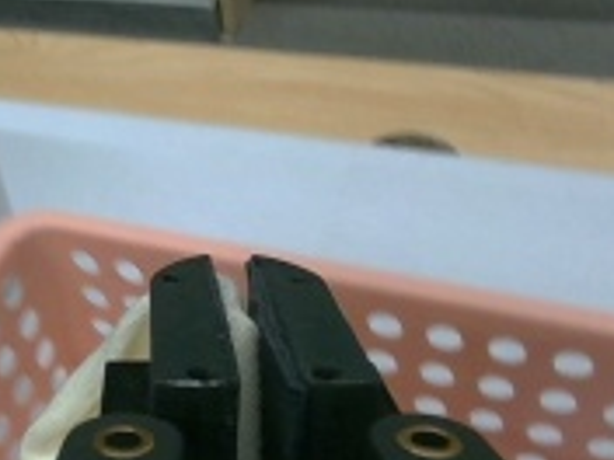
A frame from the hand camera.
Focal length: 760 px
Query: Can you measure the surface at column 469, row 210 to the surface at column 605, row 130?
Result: About 0.105 meters.
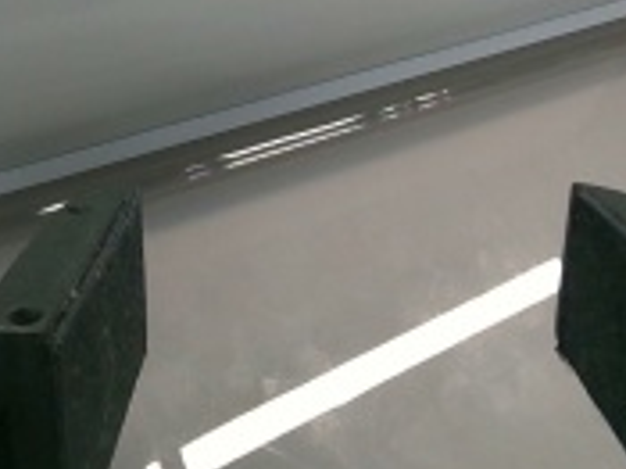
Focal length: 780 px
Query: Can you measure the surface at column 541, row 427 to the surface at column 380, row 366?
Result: About 0.032 meters.
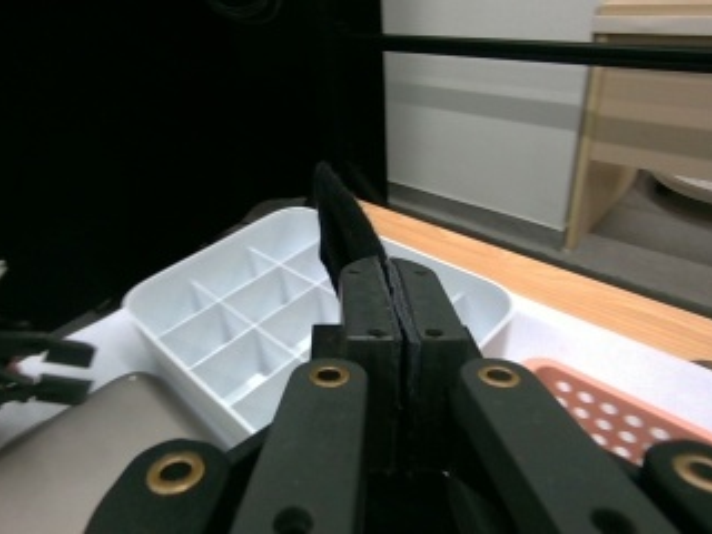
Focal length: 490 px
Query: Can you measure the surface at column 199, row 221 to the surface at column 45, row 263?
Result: About 0.395 meters.
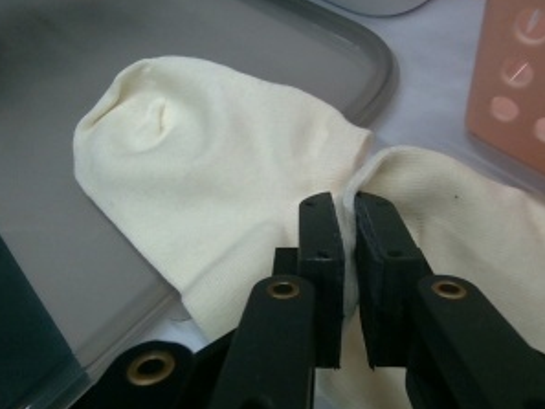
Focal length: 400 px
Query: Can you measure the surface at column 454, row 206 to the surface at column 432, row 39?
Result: About 0.116 meters.
